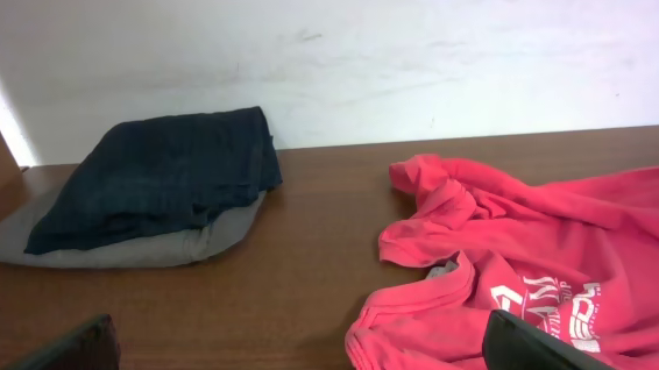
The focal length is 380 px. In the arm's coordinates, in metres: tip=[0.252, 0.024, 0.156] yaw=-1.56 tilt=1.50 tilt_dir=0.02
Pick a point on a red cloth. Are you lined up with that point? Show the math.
Red cloth: at (560, 246)
Where the gripper would land if it went straight down: below the picture
Offset right in the picture ≈ 0.228 m
Offset up in the picture ≈ 0.222 m
Picture right, in the arm's axes = (cos(yaw), sin(yaw)) = (cos(-1.56), sin(-1.56)) = (0.011, -1.000)
Picture up, in the arm's axes = (-sin(yaw), cos(yaw)) = (1.000, 0.011)
Move = offset right × picture right + offset up × picture up = 0.228 × (0.011, -1.000) + 0.222 × (1.000, 0.011) = (0.225, -0.226) m
Target = tip + move = (0.252, 0.024) + (0.225, -0.226) = (0.477, -0.202) m
Distance to move = √(0.225² + (-0.226)²) = 0.319 m
Lined up (within 0.02 m)? 0.319 ≥ 0.02, so no
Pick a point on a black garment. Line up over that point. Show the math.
Black garment: at (171, 169)
Where the gripper would land if it went straight down: below the picture
Offset right in the picture ≈ -0.177 m
Offset up in the picture ≈ 0.357 m
Picture right, in the arm's axes = (cos(yaw), sin(yaw)) = (cos(-1.56), sin(-1.56)) = (0.011, -1.000)
Picture up, in the arm's axes = (-sin(yaw), cos(yaw)) = (1.000, 0.011)
Move = offset right × picture right + offset up × picture up = -0.177 × (0.011, -1.000) + 0.357 × (1.000, 0.011) = (0.355, 0.181) m
Target = tip + move = (0.252, 0.024) + (0.355, 0.181) = (0.607, 0.205) m
Distance to move = √(0.355² + 0.181²) = 0.398 m
Lined up to begin with (within 0.02 m)? 0.398 ≥ 0.02, so no
